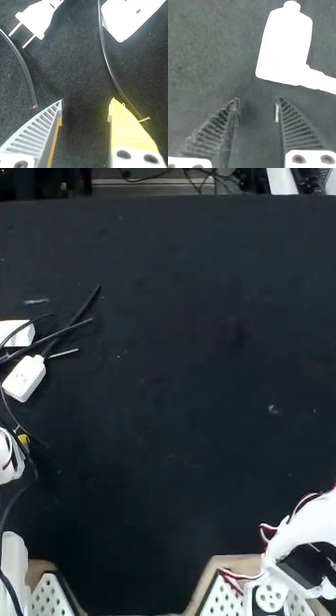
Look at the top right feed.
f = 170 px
The distance between the lens and the spot at pixel (x=260, y=154) is 15.2 centimetres.
The estimated depth of the corded socket at (x=287, y=49) from the camera is 13.0 centimetres.
The camera sees the spot at pixel (x=323, y=20) at a depth of 15.0 centimetres.
